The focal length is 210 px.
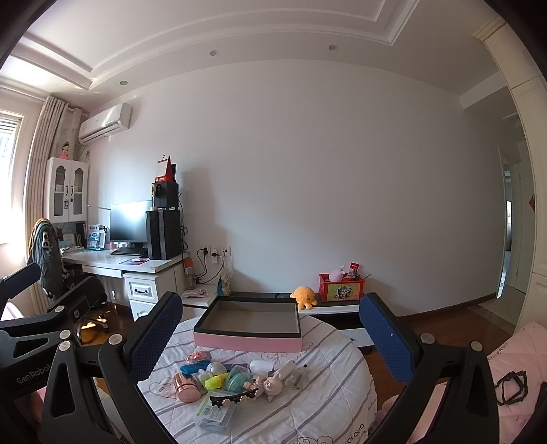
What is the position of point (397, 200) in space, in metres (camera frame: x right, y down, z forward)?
(1.114, -0.208, 1.667)

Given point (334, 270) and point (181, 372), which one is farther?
point (334, 270)

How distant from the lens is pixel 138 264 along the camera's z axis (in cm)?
123.8

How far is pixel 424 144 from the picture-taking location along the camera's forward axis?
1645mm

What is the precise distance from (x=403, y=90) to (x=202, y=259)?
2.664 meters

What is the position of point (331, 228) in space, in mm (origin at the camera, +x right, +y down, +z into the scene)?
(474, 53, 1689)

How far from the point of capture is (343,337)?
51.5 centimetres

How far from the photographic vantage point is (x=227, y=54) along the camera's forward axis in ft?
5.034

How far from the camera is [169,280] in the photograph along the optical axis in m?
1.358

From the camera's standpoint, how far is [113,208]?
63.01 inches

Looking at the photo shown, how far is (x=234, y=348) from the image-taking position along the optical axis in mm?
469

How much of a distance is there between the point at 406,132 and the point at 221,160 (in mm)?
1792

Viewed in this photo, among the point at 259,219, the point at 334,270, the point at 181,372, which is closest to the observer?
the point at 181,372

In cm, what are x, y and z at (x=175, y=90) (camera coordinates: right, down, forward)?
(-100.8, -140.3, 174.0)

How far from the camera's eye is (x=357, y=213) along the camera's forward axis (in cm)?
168.1

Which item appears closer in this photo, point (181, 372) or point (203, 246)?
point (181, 372)

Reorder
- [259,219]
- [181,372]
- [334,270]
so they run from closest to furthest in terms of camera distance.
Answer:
1. [181,372]
2. [334,270]
3. [259,219]

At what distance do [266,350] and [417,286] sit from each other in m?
1.889

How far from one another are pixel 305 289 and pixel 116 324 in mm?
1916

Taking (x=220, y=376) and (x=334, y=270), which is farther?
(x=334, y=270)

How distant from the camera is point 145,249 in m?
1.631

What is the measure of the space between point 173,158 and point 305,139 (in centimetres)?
119.4

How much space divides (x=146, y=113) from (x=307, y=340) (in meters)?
2.428
